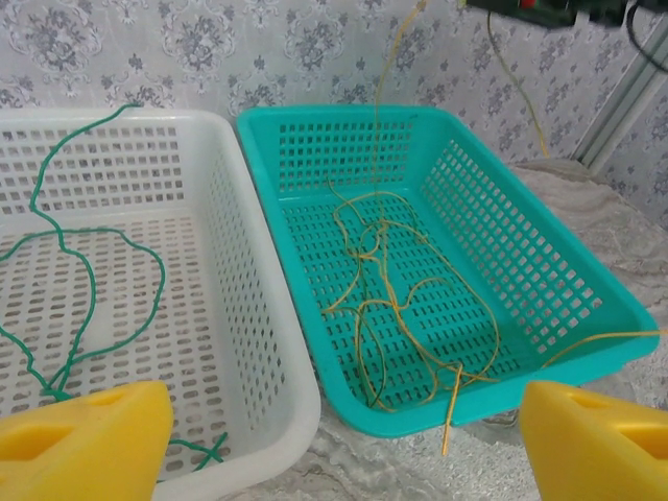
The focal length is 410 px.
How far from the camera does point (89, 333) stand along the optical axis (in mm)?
328

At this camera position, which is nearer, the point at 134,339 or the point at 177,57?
the point at 134,339

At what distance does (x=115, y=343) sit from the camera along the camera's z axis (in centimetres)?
32.6

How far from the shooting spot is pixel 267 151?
1.457ft

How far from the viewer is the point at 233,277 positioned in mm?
337

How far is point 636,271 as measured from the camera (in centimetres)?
51.3

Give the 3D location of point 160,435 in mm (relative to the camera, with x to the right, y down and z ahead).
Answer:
(-40, 41, 90)

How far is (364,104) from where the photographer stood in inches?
18.72

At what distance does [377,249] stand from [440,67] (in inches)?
9.65

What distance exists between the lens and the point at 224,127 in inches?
15.40

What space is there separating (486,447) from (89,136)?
442mm

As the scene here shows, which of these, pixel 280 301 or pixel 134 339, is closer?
pixel 280 301

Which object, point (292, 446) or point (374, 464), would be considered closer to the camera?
point (292, 446)

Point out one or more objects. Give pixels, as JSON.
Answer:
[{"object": "green cable", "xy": [63, 240]}]

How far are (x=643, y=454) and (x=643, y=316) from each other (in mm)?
308

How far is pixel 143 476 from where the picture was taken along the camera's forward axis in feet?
0.27

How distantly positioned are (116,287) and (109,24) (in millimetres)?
227

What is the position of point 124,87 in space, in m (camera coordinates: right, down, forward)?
(-0.203, -0.156, 0.385)
